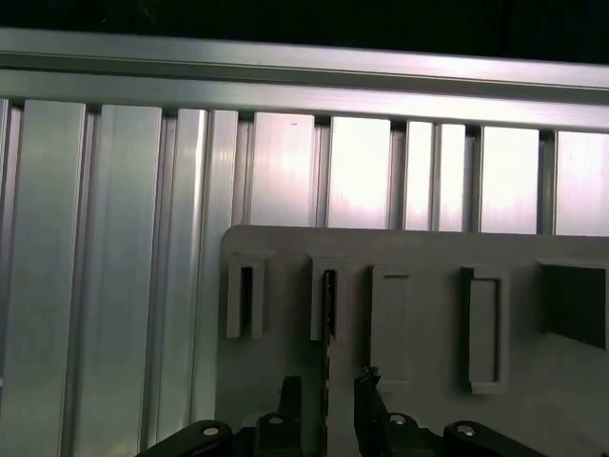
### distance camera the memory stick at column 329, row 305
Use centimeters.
Approx. 16.5 cm.

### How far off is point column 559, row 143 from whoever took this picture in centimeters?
Approx. 19.7 cm.

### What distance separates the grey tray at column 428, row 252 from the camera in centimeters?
Approx. 18.6 cm.

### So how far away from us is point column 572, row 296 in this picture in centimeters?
Approx. 16.7 cm.

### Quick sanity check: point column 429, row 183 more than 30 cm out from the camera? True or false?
False.

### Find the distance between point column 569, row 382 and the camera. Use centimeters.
Approx. 18.6 cm.

